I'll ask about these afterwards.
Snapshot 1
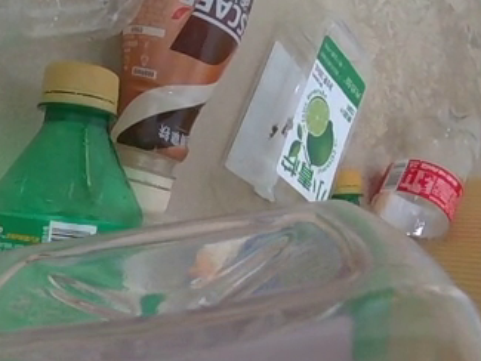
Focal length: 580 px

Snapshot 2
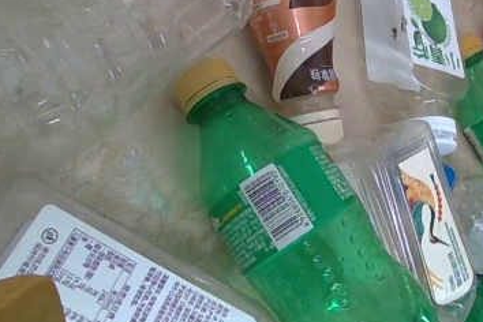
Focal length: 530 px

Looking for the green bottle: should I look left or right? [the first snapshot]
left

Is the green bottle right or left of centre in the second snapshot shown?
right

